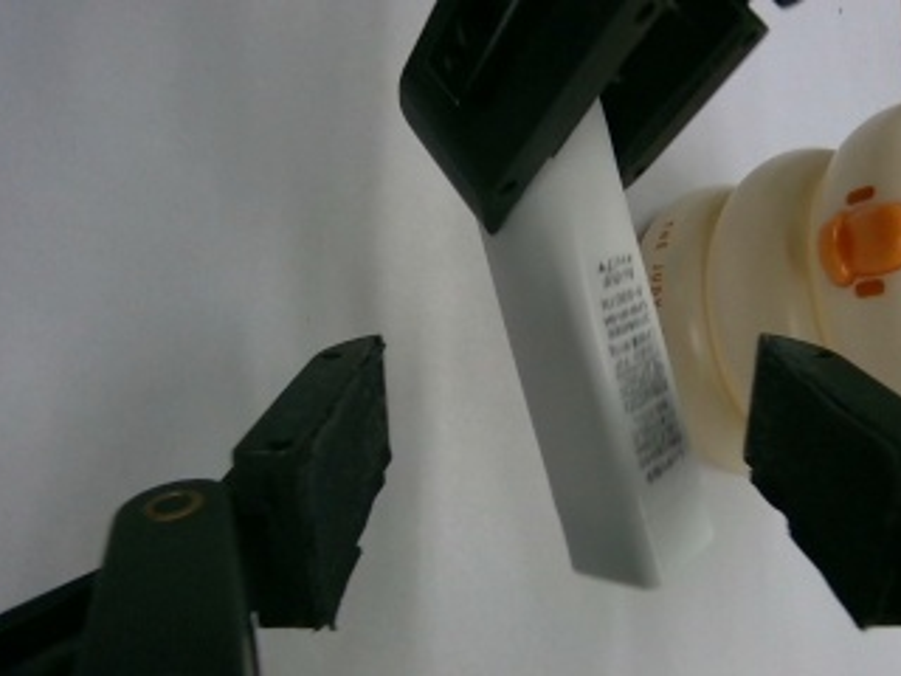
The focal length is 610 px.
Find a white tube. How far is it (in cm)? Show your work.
Location: (564, 260)
Endpoints: (518, 373), (659, 335)
Size in the image = sqrt((659 - 518)**2 + (373 - 335)**2) = 146 px
Physical size ~ 2.3 cm
Depth = focal length * physical size / size in the image = 610 * 2.3 / 146 = 9.6 cm
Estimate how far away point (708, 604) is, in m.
0.21
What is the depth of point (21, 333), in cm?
11.1
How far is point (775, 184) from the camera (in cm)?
17.1
